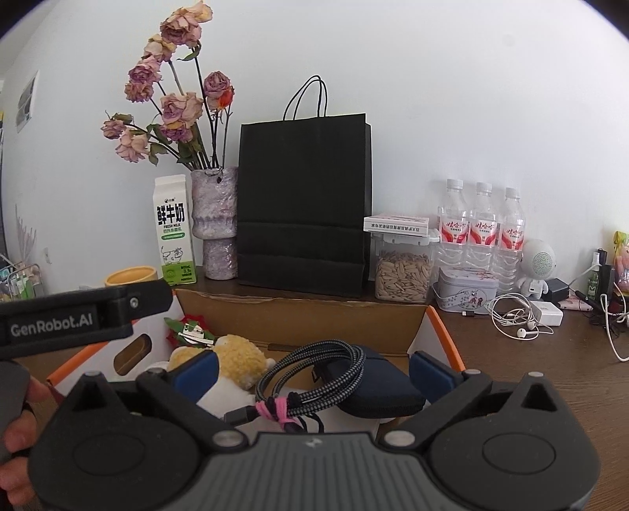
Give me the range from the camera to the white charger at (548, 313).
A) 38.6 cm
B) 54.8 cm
A
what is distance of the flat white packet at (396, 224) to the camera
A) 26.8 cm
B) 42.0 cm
B
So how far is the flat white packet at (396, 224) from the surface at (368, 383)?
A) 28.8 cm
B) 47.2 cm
A
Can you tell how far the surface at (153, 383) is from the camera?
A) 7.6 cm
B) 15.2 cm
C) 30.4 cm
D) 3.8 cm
A
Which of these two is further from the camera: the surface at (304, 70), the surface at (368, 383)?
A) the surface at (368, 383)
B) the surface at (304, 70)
B
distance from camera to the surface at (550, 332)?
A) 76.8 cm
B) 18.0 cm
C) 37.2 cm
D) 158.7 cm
C
